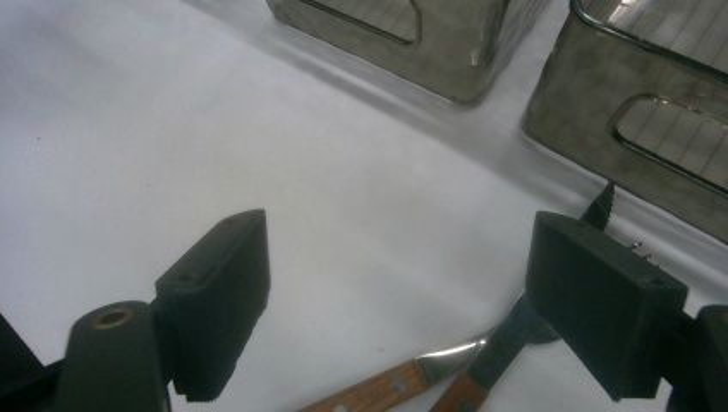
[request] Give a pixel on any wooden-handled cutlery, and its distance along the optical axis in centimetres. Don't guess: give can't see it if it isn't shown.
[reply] <430, 378>, 15.5 centimeters
